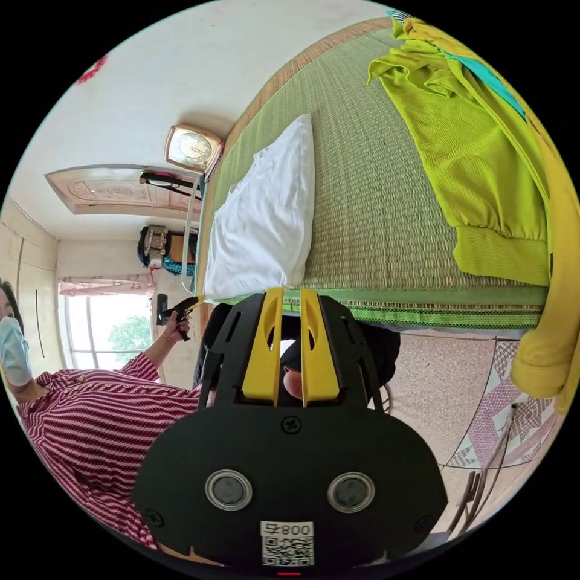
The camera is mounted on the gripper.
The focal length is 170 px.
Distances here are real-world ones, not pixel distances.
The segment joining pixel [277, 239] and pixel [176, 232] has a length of two hundred ninety centimetres.
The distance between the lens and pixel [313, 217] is twenty-five centimetres.
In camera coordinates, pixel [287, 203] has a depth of twenty-eight centimetres.
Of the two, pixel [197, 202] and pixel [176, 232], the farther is pixel [176, 232].
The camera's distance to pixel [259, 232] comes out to thirty-six centimetres.
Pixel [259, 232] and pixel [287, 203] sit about eleven centimetres from each other.
